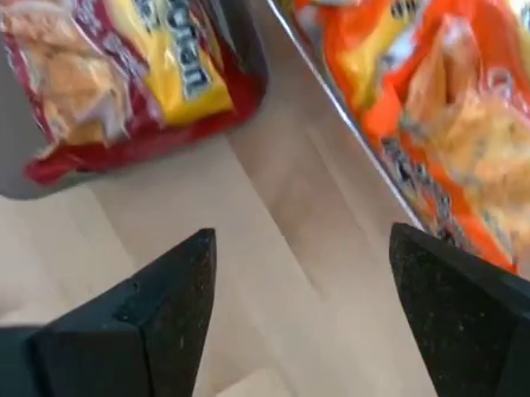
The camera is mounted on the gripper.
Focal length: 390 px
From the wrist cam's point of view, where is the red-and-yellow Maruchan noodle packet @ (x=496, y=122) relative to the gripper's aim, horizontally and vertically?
9.2 cm to the right, then 2.0 cm up.
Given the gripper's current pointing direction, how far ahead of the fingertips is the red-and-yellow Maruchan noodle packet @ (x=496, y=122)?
7.5 cm.
